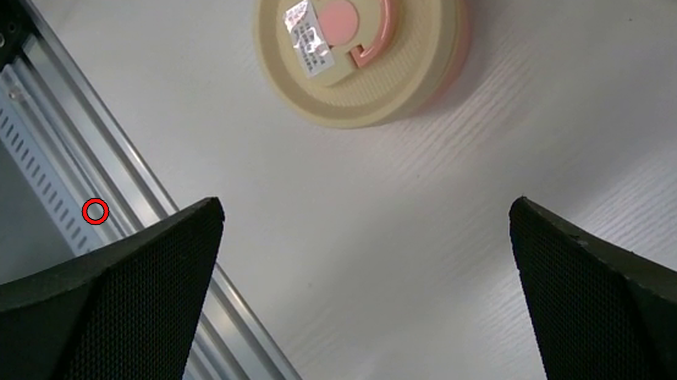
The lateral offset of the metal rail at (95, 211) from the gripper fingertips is 0.252 m left.
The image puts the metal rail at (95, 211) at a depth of 0.436 m.
